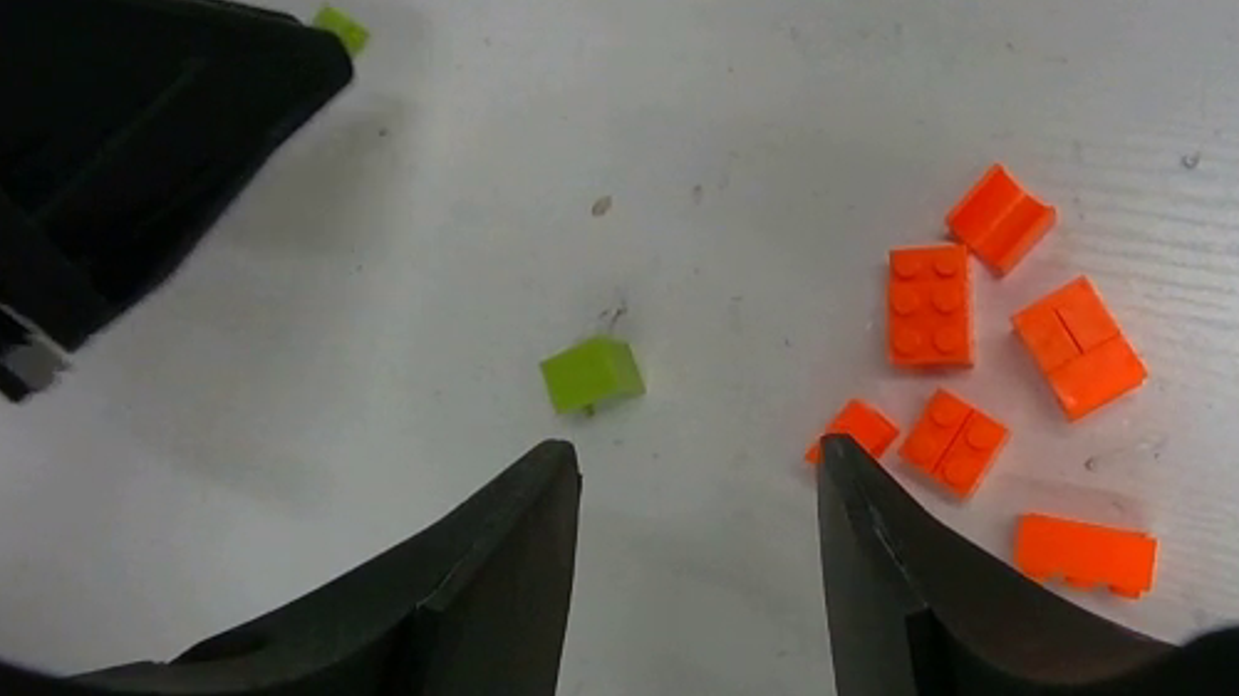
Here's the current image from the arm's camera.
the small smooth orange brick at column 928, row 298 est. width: 16 mm
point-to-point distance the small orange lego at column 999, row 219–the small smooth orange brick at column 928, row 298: 23 mm
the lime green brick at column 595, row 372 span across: 14 mm
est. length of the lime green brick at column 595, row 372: 21 mm
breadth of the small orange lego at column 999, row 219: 16 mm
